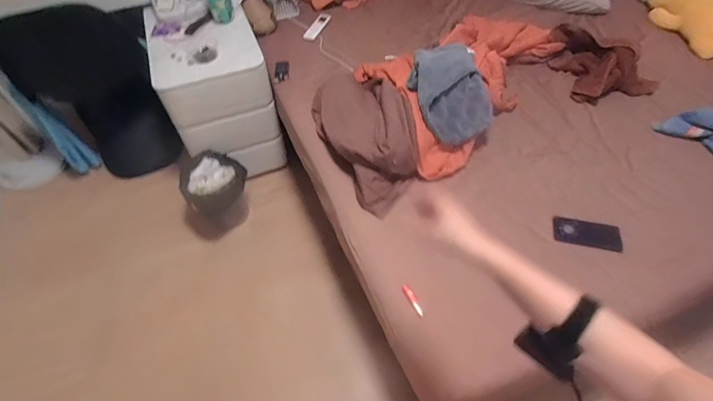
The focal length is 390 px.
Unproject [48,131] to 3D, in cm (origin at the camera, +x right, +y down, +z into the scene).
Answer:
(-126.6, -28.5, 159.4)

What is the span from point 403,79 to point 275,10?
861mm

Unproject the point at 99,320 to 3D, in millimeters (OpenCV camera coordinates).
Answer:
(-1146, 537, 1729)

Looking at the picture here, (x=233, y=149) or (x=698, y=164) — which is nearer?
(x=698, y=164)

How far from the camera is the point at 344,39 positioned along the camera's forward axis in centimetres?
162.9

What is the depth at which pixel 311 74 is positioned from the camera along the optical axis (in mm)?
1397

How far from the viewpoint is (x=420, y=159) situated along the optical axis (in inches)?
42.83

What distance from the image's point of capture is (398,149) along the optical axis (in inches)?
41.53

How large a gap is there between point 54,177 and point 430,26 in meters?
1.83

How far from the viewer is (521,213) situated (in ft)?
3.37

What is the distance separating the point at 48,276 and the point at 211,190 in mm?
823

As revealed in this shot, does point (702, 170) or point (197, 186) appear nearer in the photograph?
point (702, 170)

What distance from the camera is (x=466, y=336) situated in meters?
0.88

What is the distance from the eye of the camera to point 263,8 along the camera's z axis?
5.185 feet

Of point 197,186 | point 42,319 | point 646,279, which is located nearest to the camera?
point 646,279

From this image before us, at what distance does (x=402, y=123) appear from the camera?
1064mm

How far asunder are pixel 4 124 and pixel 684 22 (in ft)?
9.28

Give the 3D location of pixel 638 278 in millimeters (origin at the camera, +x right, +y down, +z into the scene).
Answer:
(682, 188, 937)

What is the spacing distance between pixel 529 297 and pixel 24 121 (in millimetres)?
2175

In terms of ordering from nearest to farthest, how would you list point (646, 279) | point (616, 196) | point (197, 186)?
point (646, 279), point (616, 196), point (197, 186)

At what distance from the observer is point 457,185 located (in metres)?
1.07

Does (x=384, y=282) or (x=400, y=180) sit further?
(x=400, y=180)
